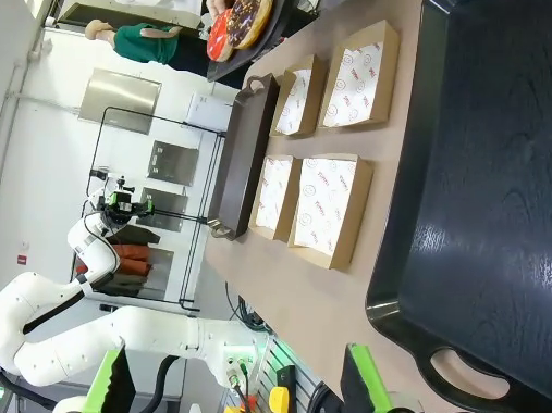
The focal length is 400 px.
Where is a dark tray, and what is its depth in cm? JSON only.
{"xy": [254, 141], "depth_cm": 89.0}
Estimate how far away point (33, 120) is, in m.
3.826
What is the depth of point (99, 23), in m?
2.594
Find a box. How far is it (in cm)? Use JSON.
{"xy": [358, 95], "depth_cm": 48.2}
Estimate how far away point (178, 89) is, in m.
4.204
